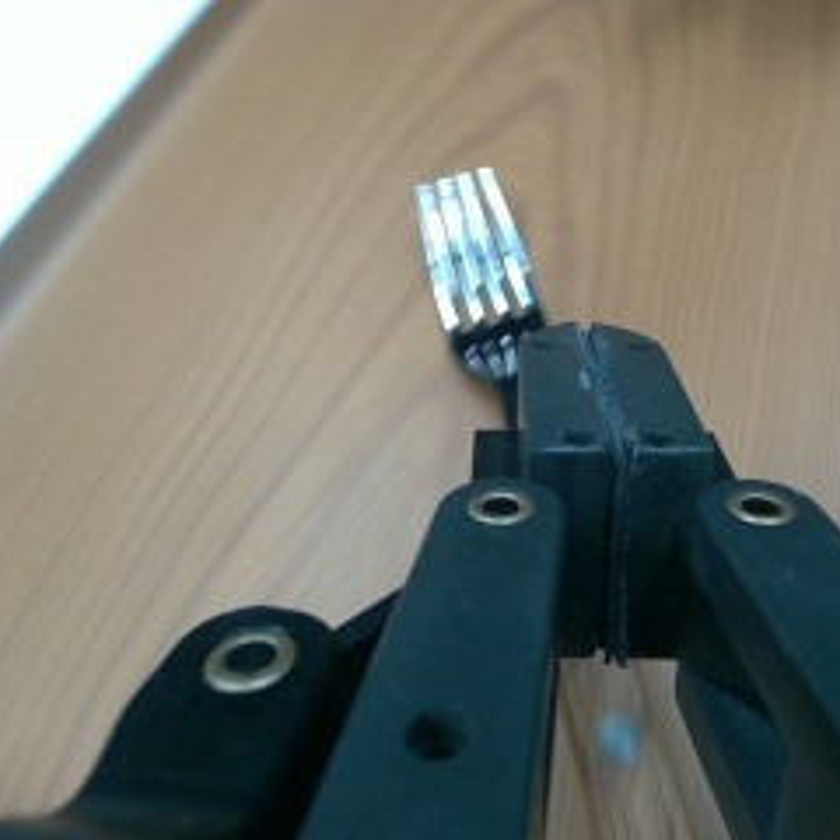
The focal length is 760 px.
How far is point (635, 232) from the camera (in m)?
0.195
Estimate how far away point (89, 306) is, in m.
0.212
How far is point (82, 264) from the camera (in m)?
0.222
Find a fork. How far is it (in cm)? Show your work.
Location: (477, 264)
Edges: (440, 309), (531, 287)
Size in the image = sqrt((531 - 440)^2 + (309 - 287)^2) = 94 px
True size: about 2.3 cm
Depth = focal length * true size / size in the image = 760 * 2.3 / 94 = 18.6 cm
